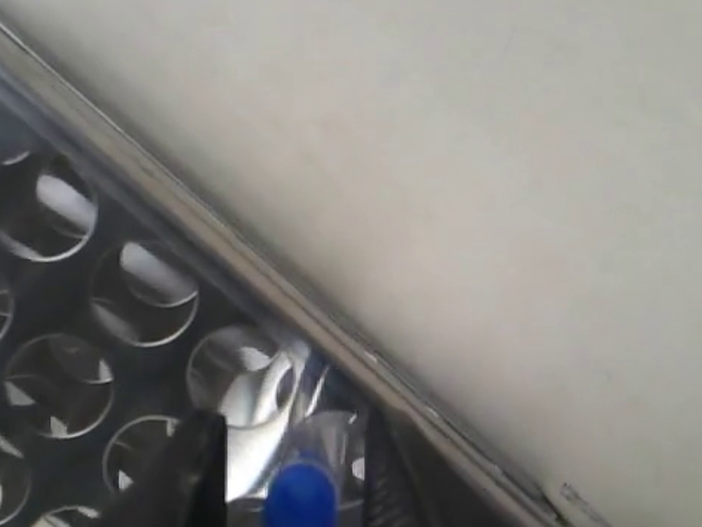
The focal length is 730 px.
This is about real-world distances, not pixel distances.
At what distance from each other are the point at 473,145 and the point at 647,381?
9.9cm

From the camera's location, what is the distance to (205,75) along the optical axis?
227 mm

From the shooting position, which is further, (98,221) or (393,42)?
(393,42)

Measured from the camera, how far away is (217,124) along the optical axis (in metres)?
0.229

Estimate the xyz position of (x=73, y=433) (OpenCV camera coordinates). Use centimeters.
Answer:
(-5.7, 3.5, 14.7)

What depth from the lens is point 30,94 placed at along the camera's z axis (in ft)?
0.465

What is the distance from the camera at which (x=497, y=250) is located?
0.243 m

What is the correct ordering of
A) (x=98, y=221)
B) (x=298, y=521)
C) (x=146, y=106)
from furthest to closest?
(x=146, y=106), (x=98, y=221), (x=298, y=521)

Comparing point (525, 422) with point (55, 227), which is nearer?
point (55, 227)

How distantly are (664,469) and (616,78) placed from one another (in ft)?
0.433

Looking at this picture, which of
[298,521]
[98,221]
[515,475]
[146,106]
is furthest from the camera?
[515,475]

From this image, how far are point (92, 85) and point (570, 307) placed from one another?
16.9 cm

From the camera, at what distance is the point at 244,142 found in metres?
0.231

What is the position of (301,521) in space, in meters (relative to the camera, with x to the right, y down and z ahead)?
(-0.007, 0.038, 0.109)

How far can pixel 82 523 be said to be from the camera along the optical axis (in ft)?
0.496

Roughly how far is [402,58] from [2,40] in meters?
0.124

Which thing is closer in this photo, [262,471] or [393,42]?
[262,471]

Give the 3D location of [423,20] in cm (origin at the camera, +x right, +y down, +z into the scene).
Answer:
(2.2, -7.6, 23.3)

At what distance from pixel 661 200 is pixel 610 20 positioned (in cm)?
6.0

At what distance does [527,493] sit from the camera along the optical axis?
0.803 feet

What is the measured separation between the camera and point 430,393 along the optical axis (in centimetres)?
24.7

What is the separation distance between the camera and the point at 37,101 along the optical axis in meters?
0.142

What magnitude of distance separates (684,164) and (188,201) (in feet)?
0.562
